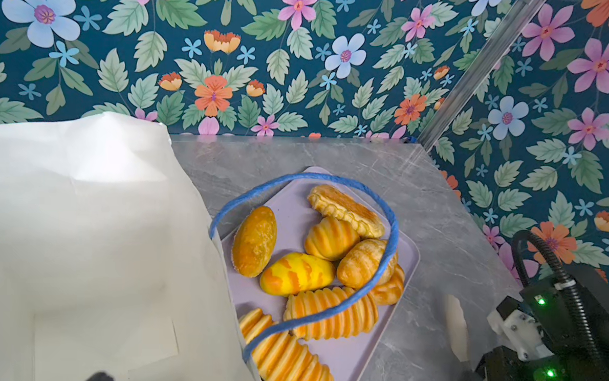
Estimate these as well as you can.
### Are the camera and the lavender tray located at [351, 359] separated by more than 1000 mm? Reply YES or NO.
NO

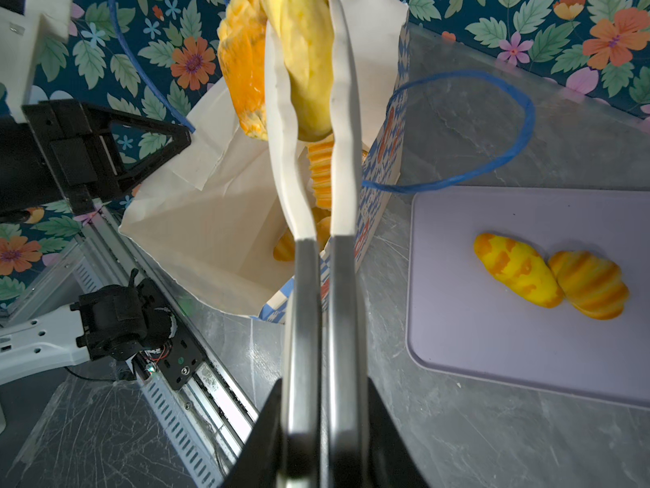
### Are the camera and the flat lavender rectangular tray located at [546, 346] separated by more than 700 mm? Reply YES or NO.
NO

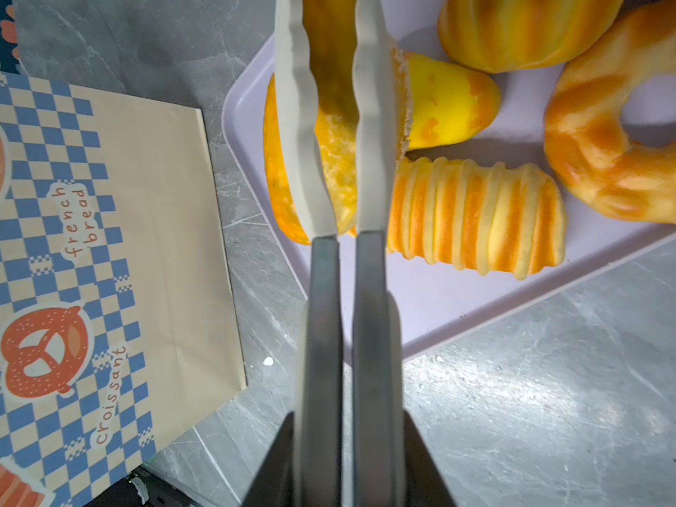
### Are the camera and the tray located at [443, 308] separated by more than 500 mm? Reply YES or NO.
NO

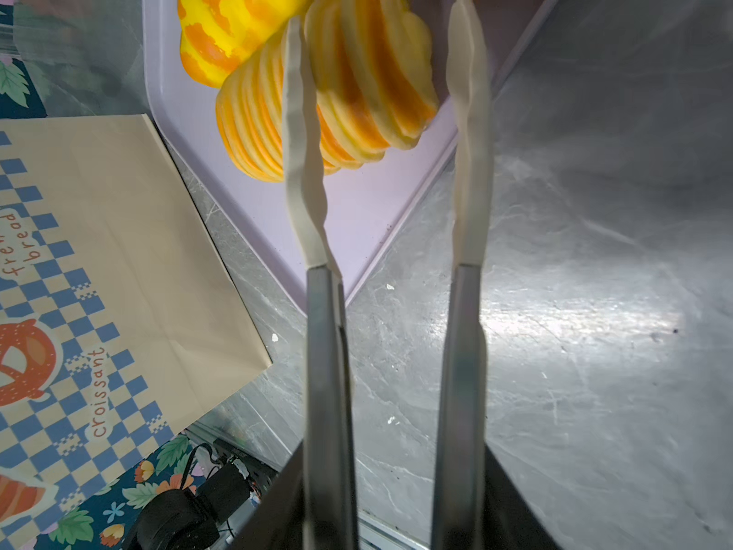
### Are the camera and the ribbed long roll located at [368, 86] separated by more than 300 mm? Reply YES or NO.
NO

